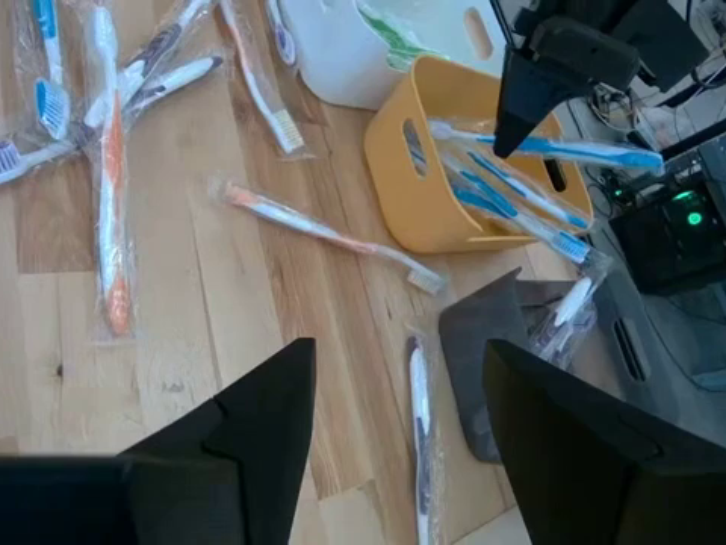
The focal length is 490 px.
What's the depth of the spot at pixel <561, 55> in this frame? Answer: The spot at pixel <561, 55> sits about 27 cm away.
From where this photo was taken, how far away is the spot at pixel <31, 149>? Answer: The spot at pixel <31, 149> sits about 25 cm away.
In this image, which is closer: the spot at pixel <477, 277> or the spot at pixel <2, 364>? Answer: I'd say the spot at pixel <2, 364>.
Range to the spot at pixel <52, 262>? Answer: Its depth is about 24 cm.
How far off is the spot at pixel <407, 61> from whoever took this picture? Answer: Depth: 37 cm.
How far is the spot at pixel <52, 262> away from the spot at pixel <407, 61>? Answer: roughly 27 cm
